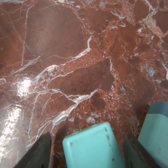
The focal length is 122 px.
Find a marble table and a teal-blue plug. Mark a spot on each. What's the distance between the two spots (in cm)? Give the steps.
Marble table: pixel (66, 36), depth ≈ 14.9 cm
Teal-blue plug: pixel (93, 153), depth ≈ 8.8 cm
Offset across the image ≈ 9.9 cm
Depth offset = 14.9 - 8.8 = 6.1 cm
Straight-line distance = √(offset across the image² + depth offset²) = √(9.9² + 6.1²) = 11.6 cm
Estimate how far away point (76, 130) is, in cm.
11.5
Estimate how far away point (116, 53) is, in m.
0.15
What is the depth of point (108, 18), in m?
0.17
